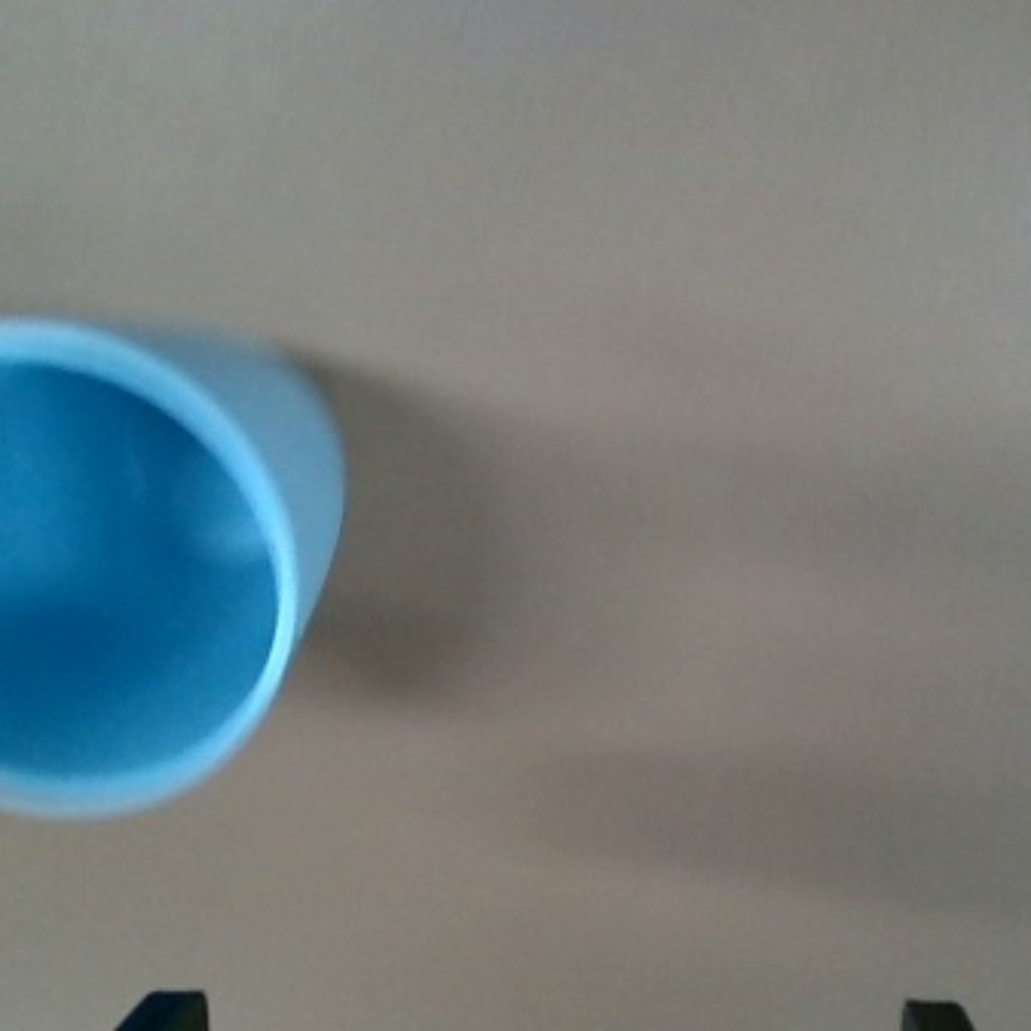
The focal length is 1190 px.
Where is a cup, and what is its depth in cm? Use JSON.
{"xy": [62, 546], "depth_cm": 26.0}
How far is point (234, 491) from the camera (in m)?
0.285
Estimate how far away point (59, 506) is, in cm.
26.0
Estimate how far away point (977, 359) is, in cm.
28.7
